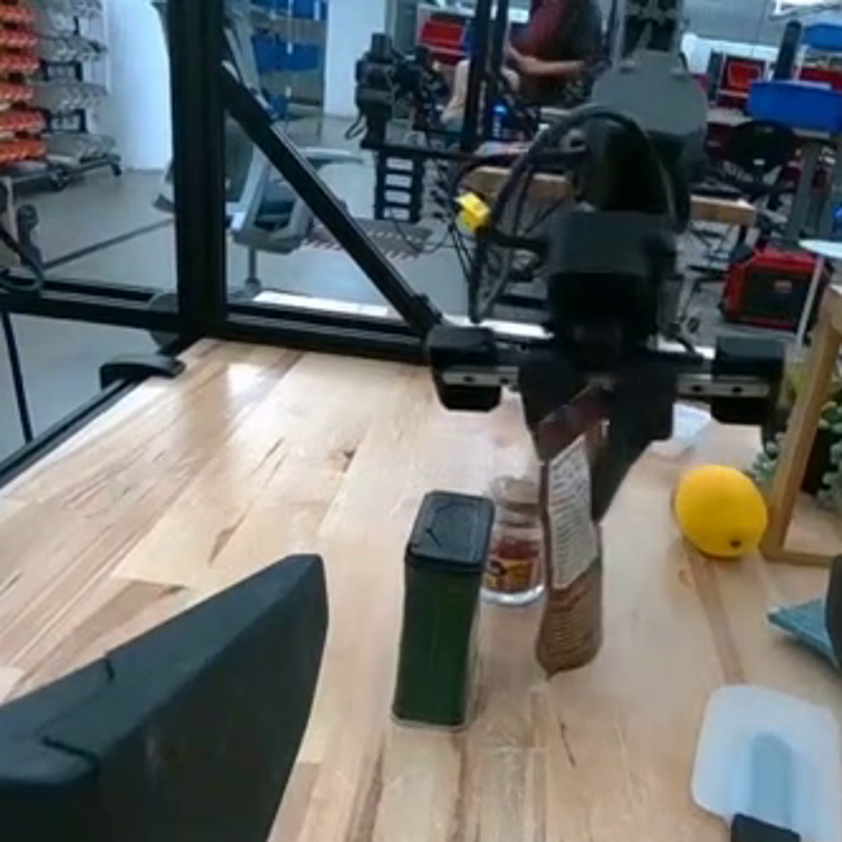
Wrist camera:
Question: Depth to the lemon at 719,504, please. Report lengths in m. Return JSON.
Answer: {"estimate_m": 0.482}

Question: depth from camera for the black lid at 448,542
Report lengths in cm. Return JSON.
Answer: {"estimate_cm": 32.1}

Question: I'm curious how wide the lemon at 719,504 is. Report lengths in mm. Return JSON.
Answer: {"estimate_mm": 54}

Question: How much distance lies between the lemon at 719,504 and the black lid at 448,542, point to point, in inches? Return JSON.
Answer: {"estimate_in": 8.6}

